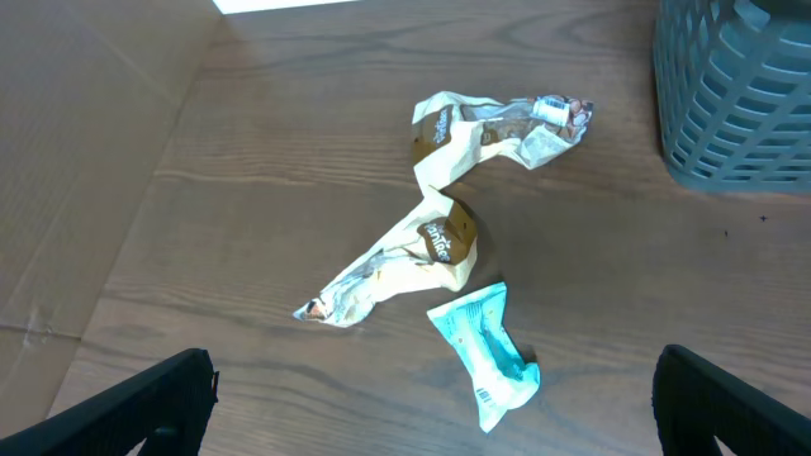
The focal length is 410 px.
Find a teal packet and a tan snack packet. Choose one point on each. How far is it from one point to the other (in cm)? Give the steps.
Teal packet: at (469, 317), depth ≈ 39.9 cm
Tan snack packet: at (421, 259), depth ≈ 43.5 cm
Offset across the image ≈ 7.1 cm
Depth offset = 43.5 - 39.9 = 3.6 cm
Distance = √(offset across the image² + depth offset²) = √(7.1² + 3.6²) = 8.0 cm
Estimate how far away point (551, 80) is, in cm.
53.1
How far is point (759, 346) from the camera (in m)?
0.37
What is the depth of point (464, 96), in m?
0.55
